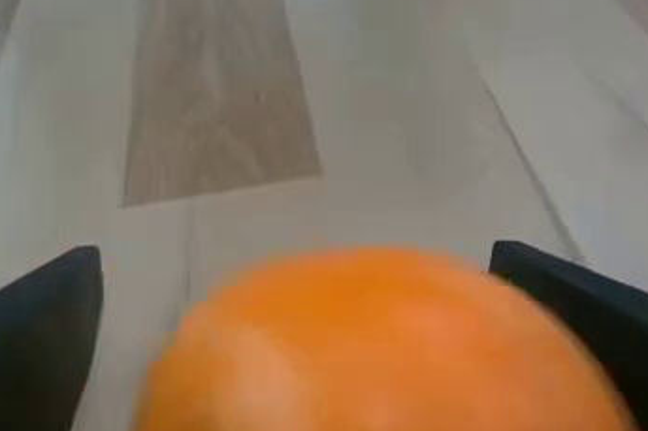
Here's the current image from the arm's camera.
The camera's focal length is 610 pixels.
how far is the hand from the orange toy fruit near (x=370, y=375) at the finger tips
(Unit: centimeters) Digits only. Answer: 4.6
